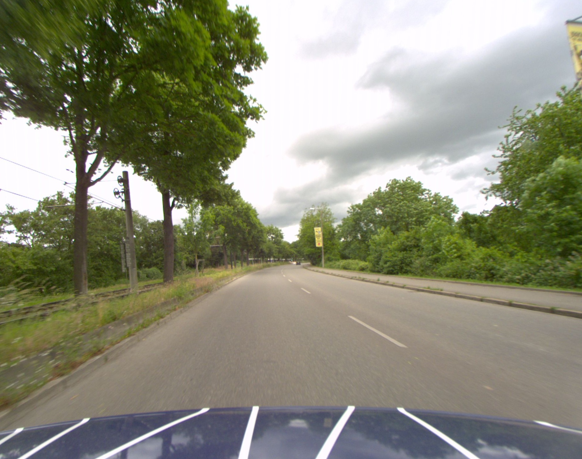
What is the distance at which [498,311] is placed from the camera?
887 cm

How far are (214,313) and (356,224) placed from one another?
48022mm

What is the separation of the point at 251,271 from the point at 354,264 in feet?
56.8

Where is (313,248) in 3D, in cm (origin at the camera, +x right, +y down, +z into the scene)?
(462, 448, 6418)

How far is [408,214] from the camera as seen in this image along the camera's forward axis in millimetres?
46923

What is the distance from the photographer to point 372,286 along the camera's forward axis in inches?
690

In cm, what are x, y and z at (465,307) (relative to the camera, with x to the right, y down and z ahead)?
(562, 260, 980)

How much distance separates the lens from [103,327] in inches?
205

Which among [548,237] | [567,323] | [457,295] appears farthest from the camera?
[548,237]

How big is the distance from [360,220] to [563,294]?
47.5 m

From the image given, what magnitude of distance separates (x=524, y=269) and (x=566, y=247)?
8.10 ft

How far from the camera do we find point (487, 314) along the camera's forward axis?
28.4 ft

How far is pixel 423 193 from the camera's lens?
161ft

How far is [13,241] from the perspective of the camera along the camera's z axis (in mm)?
25196

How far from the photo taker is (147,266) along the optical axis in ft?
165

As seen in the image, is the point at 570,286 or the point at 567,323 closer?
the point at 567,323

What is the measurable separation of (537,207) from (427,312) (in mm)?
9489

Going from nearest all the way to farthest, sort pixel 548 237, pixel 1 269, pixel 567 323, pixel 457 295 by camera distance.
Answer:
pixel 567 323, pixel 457 295, pixel 548 237, pixel 1 269

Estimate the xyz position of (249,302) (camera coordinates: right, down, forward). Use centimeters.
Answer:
(-184, 310, 1154)

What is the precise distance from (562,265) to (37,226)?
3591cm

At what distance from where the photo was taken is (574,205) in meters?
13.8

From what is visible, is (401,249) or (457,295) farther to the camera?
(401,249)

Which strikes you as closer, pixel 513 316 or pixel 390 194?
pixel 513 316
